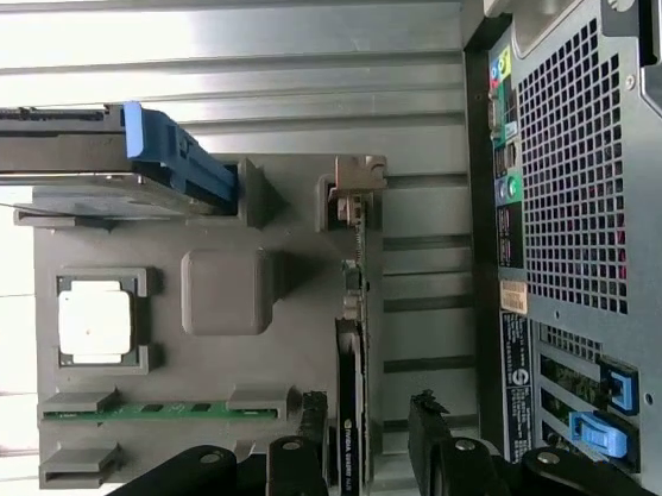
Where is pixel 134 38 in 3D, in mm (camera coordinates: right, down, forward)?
(-125, -133, 306)

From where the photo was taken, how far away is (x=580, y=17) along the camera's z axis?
0.597ft

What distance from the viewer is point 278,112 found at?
0.305m

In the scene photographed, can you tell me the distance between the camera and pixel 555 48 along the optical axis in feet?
0.665

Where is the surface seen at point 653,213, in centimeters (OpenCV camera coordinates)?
(10.3, -1.1, 14.4)

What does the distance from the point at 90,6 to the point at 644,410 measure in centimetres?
36.7

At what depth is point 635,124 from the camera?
0.151 meters

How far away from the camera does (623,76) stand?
0.514 feet

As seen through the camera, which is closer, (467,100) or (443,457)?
(443,457)

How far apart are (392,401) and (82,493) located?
213 millimetres

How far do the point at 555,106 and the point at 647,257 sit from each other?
0.293 feet

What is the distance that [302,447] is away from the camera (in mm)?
101

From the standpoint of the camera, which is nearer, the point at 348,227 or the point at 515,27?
the point at 515,27

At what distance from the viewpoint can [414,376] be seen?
0.301m

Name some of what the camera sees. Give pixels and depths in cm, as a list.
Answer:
- gpu [351,413]: 22.1 cm

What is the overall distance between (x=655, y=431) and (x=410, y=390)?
0.551 ft

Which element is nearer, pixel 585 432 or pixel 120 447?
pixel 585 432

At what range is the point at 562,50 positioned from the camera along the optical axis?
0.655 ft
